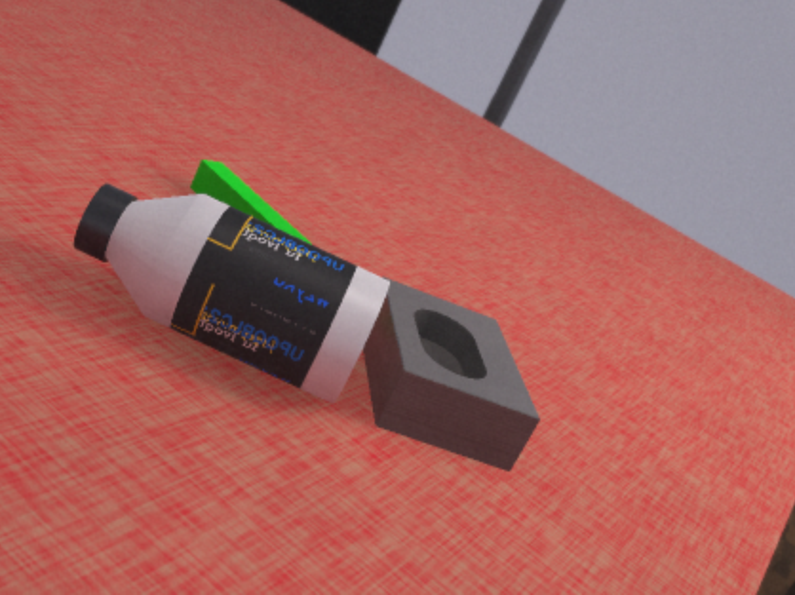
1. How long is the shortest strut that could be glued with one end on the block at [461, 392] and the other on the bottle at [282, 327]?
1.2 centimeters
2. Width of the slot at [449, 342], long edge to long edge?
3.2 centimeters
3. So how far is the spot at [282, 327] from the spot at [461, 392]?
8.2 centimeters
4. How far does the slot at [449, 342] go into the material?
1.5 centimeters
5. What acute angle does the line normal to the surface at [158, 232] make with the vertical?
60 deg
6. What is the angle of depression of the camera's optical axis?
20 deg
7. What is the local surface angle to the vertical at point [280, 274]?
46 deg
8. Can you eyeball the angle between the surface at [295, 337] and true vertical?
4 deg
